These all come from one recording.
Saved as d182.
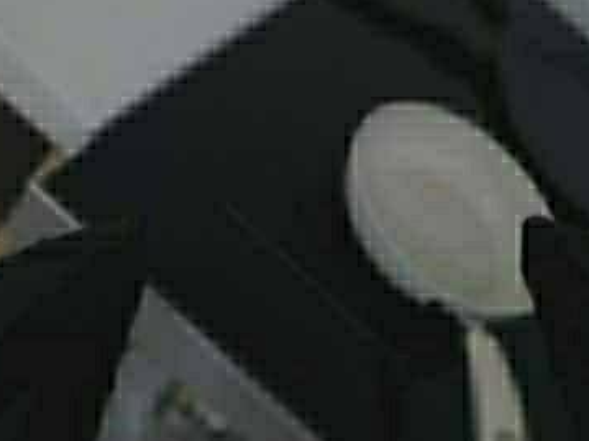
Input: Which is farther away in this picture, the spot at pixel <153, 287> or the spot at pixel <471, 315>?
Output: The spot at pixel <471, 315>
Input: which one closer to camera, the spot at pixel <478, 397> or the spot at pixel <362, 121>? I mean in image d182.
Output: The spot at pixel <478, 397>
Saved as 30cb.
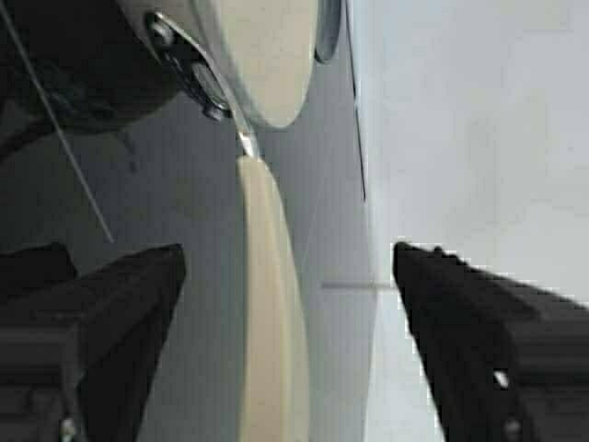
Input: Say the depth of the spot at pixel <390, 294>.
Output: 88 cm
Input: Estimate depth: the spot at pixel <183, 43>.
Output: 15 cm
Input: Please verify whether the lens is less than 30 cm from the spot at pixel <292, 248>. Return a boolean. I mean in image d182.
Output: False
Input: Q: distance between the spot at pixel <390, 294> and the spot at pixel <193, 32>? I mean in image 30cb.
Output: 76 cm
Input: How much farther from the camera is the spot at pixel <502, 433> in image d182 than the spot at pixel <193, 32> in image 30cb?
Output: 42 cm
